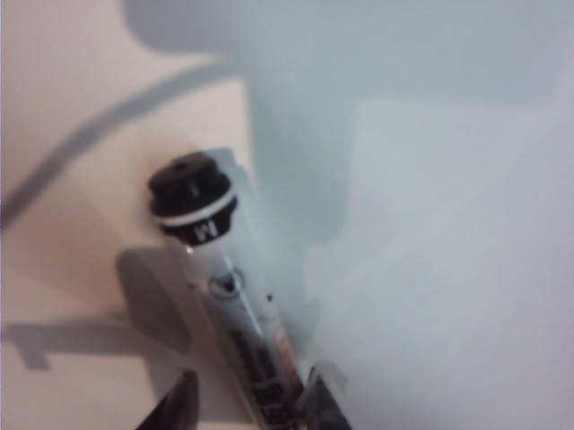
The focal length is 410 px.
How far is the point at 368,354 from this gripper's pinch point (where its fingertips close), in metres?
0.032

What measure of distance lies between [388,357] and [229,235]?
0.192 ft

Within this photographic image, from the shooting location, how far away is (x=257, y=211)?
3.49 inches

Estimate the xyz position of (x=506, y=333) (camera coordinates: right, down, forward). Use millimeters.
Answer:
(54, 30, 104)

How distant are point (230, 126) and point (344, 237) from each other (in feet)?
0.114

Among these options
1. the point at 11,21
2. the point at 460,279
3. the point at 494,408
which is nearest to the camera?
the point at 11,21

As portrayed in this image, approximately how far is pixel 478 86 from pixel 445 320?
57 mm

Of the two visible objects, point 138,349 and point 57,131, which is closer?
point 57,131

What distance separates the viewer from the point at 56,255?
3.78 inches

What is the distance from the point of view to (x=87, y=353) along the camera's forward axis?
11.2 centimetres

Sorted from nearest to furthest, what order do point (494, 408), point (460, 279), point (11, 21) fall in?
point (11, 21)
point (460, 279)
point (494, 408)

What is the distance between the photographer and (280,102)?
3.02 inches

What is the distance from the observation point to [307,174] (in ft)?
0.275

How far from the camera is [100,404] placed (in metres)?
0.124

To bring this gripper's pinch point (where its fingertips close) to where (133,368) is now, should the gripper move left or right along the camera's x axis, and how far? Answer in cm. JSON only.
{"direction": "left", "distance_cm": 3.6}

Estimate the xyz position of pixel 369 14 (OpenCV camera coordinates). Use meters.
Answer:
(0.013, -0.033, 0.069)

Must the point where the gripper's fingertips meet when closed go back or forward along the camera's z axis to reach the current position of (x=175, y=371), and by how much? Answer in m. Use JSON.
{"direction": "forward", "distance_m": 0.019}

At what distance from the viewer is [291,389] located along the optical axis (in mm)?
96

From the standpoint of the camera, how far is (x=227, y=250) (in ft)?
0.271

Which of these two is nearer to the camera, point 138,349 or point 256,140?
point 256,140

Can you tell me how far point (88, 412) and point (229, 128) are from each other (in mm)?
104

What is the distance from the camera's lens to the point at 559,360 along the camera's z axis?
108mm

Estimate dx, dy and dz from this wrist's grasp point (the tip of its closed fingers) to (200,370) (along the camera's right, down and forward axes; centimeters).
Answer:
(-1.7, 0.7, 1.9)

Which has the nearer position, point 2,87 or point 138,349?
point 2,87

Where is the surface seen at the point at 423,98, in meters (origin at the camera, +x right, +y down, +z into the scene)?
(0.024, -0.021, 0.075)
